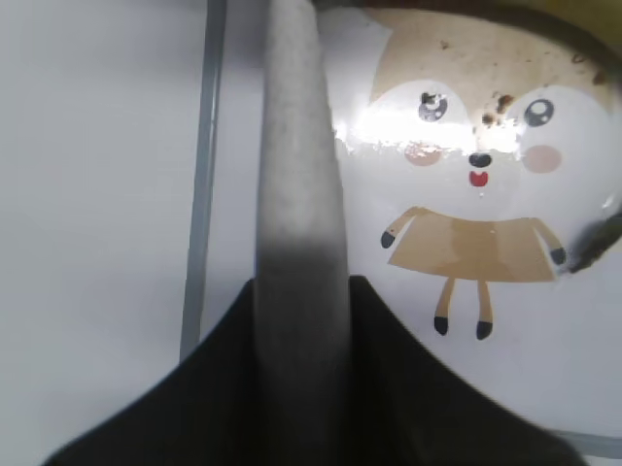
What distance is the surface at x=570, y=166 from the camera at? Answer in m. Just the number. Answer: 0.18
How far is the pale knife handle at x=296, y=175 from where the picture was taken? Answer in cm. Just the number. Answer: 10
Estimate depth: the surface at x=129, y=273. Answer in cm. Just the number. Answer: 21
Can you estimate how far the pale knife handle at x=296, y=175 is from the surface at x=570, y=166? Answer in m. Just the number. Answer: 0.13
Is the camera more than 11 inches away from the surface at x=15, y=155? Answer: Nope
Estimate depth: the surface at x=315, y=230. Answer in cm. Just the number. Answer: 9
